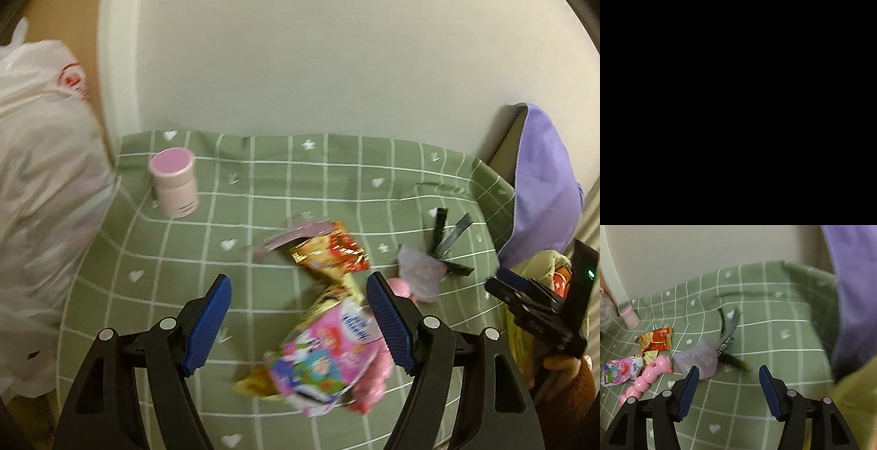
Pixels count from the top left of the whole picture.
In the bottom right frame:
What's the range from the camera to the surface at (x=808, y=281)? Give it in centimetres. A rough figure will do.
Approx. 19 centimetres.

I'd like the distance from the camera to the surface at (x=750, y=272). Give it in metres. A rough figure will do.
Approx. 0.22 metres.

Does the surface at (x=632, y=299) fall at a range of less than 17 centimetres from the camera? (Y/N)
N.

